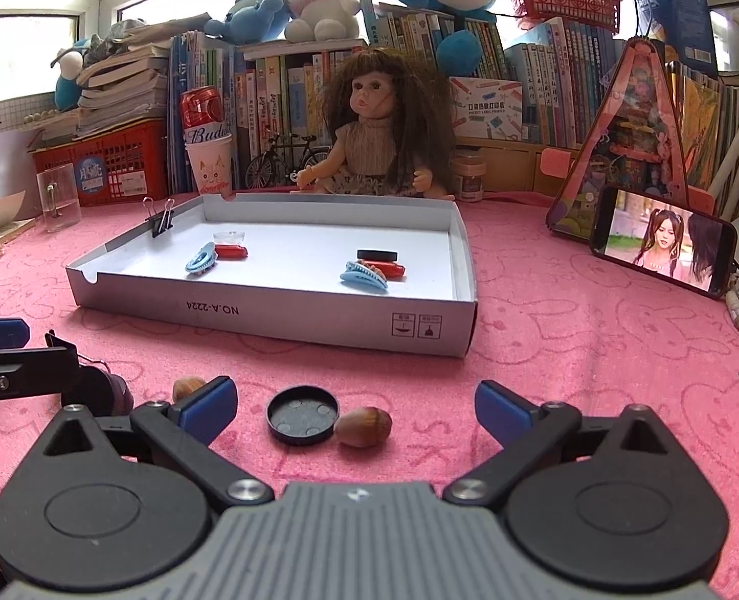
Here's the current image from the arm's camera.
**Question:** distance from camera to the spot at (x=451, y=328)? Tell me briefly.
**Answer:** Close to 19.8 centimeters.

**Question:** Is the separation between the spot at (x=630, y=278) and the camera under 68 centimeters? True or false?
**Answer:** True

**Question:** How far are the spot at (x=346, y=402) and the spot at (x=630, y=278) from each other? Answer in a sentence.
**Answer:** The distance is about 29.9 centimeters.

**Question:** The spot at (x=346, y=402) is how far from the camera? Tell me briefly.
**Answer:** Maybe 17.9 centimeters.

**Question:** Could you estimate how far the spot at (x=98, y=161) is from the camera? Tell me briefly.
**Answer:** Approximately 56.8 centimeters.

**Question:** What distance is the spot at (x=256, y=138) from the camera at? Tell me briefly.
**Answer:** Maybe 58.9 centimeters.

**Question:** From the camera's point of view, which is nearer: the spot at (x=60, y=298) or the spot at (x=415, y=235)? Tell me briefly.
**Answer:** Should be the spot at (x=60, y=298).

